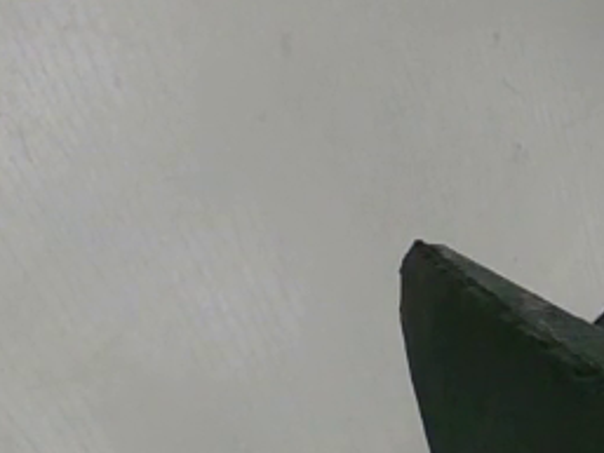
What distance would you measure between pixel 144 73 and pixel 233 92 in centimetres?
3.5

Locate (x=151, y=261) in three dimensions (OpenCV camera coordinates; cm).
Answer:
(-5.1, 1.2, 34.0)

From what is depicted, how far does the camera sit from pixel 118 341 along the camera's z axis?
34.3cm

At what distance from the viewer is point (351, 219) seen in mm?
392

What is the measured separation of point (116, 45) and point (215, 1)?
3.7 cm

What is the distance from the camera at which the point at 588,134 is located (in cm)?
46.3

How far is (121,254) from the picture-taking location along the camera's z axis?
0.332 meters

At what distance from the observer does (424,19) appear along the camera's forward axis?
38.1 cm

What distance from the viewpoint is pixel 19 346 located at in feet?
1.046

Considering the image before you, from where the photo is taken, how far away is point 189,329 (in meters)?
0.360

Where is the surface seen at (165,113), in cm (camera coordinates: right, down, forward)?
(-4.4, -3.6, 32.4)

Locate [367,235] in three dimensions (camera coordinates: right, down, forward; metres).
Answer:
(0.023, 0.003, 0.400)

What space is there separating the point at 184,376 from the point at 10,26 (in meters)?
0.145

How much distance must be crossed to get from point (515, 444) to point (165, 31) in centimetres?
22.5

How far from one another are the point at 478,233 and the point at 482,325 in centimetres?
32.2

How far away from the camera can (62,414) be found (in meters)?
0.339

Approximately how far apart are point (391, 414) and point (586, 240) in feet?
0.405

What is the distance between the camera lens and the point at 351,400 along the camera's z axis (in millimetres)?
426
